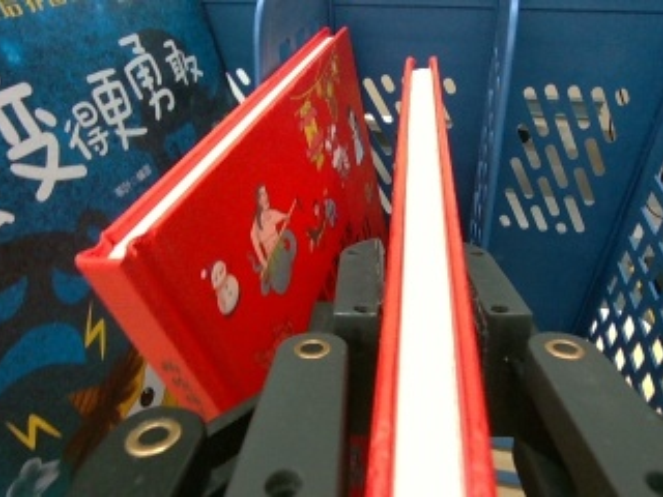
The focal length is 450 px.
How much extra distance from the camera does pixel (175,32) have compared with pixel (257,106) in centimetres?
7.7
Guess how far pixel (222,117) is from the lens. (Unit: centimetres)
25.2
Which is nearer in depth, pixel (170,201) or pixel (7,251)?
pixel (170,201)
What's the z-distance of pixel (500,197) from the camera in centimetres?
25.2
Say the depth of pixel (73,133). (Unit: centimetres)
16.9
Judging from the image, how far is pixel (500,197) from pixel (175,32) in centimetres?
18.8
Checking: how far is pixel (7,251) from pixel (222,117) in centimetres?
13.3
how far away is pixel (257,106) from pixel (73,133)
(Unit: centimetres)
7.6
